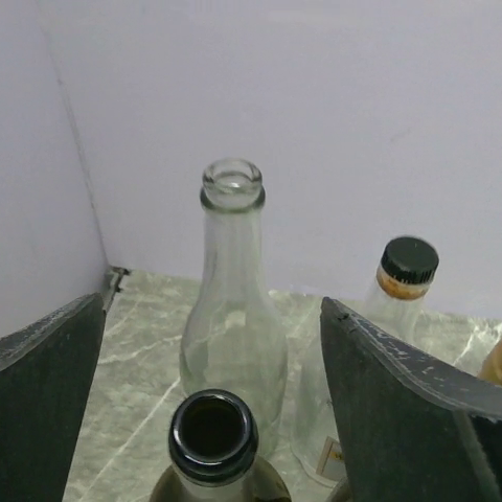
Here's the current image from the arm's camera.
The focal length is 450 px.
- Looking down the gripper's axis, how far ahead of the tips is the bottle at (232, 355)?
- 5.2 centimetres along the approach axis.
